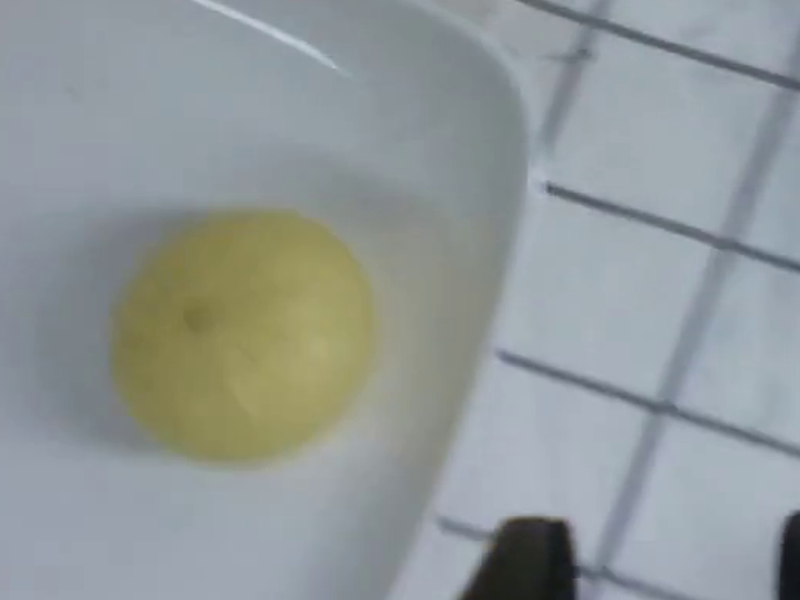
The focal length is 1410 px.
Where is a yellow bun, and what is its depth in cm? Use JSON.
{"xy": [246, 305], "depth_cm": 27.8}
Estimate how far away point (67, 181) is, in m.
0.326
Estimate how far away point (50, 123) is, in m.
0.327
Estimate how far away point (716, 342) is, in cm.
32.2
